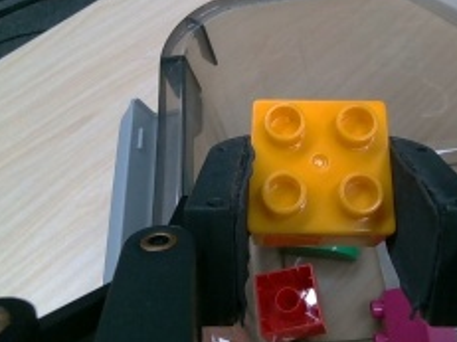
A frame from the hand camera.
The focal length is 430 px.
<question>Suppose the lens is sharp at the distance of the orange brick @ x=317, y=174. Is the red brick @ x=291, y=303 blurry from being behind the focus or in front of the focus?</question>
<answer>behind the focus</answer>
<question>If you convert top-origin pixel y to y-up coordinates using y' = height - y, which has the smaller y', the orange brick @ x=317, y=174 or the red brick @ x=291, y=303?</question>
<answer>the red brick</answer>
